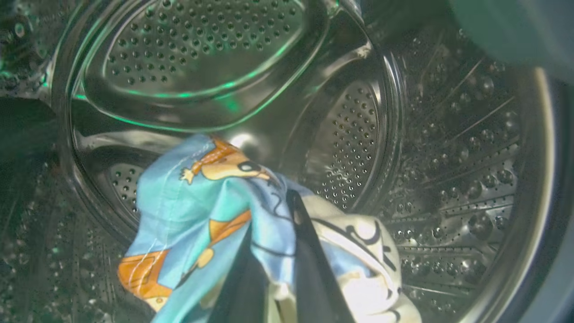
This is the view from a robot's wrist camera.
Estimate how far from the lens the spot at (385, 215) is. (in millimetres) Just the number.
364
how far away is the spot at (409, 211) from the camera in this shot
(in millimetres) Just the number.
326
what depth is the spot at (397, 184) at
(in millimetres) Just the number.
345
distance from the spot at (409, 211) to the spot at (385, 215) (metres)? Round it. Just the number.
0.04
